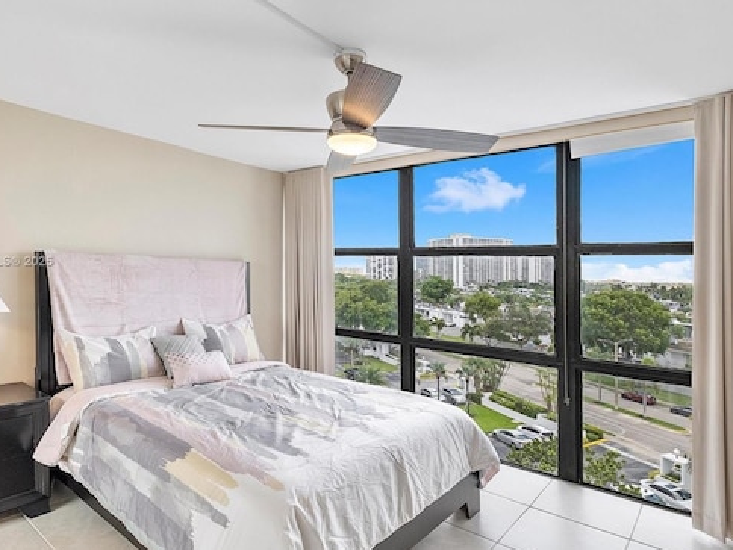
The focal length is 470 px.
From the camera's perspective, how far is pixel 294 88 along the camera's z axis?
8.49 ft

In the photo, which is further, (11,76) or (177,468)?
(11,76)

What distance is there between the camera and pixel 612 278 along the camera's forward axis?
10.7ft

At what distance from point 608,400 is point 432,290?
1.52m

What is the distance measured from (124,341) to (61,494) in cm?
99

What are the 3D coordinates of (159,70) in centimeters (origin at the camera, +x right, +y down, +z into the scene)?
(-108, -106, 236)

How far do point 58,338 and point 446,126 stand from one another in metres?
2.98

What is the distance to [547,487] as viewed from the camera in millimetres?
3336

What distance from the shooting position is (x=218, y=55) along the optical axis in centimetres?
218

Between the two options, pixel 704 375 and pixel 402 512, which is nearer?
pixel 402 512

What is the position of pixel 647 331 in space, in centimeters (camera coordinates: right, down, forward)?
(182, 36, 316)

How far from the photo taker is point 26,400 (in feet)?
8.58

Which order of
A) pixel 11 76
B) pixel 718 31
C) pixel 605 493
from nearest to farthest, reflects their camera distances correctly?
pixel 718 31
pixel 11 76
pixel 605 493

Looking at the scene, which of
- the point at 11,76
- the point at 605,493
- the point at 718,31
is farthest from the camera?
the point at 605,493

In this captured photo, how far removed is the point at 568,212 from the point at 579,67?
4.04 feet

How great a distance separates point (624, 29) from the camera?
6.55 feet

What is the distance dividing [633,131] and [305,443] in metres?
2.74

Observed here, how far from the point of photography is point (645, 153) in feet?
10.3

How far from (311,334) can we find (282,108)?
234cm

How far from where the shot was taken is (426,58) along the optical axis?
224 centimetres

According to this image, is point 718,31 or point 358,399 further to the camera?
point 358,399

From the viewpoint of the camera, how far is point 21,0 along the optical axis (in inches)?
67.9

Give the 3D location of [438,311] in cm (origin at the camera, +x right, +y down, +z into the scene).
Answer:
(61, 31, 408)
